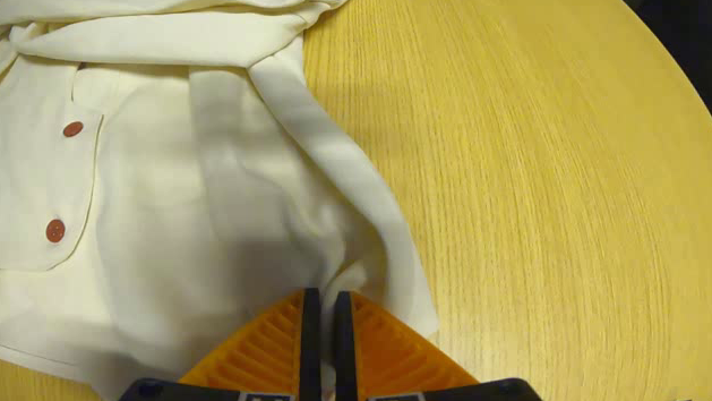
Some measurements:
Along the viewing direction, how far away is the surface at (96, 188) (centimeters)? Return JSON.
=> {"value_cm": 15.7}
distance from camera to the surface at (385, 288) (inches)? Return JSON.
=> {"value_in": 5.9}
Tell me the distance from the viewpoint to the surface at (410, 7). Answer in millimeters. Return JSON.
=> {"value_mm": 263}
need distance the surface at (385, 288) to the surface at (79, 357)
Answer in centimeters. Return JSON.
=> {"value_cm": 15.1}
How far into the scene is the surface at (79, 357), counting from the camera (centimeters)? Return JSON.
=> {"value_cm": 12.0}
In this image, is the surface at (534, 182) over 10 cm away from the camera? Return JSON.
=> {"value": true}
